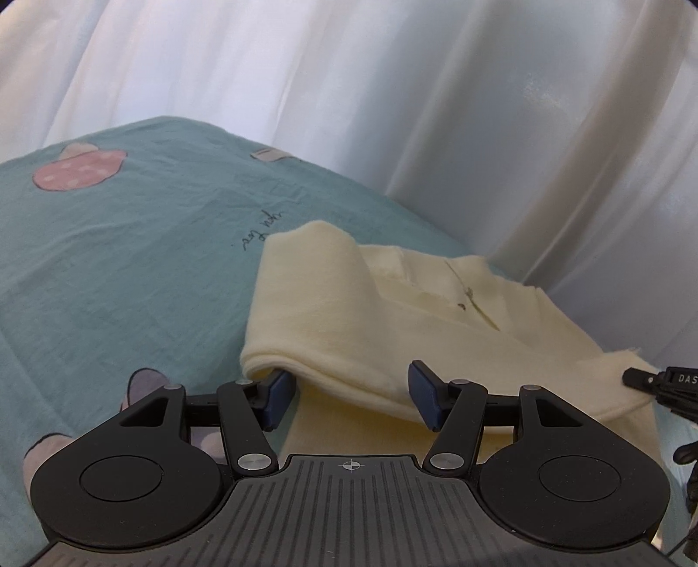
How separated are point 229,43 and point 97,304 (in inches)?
18.71

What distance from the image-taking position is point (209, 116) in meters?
0.471

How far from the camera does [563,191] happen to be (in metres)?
0.345

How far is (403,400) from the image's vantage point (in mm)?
137

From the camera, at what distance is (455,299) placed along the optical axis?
0.290 metres

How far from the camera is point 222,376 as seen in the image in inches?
6.36

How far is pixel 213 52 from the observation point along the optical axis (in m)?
0.406

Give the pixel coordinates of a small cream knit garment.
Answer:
(393, 314)

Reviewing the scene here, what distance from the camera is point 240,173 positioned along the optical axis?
34.8cm

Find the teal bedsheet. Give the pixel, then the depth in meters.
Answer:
(131, 271), 0.189 meters

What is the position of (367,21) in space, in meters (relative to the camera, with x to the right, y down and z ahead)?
(0.024, -0.350, 0.325)

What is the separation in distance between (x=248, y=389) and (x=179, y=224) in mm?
202

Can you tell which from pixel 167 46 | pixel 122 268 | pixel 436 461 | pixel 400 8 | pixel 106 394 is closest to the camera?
pixel 436 461

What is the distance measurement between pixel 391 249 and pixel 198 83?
0.449 meters

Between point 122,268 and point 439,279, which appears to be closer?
point 122,268

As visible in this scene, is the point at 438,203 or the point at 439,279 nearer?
the point at 439,279

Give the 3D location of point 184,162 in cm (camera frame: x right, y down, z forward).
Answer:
(-19.5, -14.9, 33.3)

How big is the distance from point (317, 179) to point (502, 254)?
0.890 ft

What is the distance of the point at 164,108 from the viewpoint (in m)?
0.451
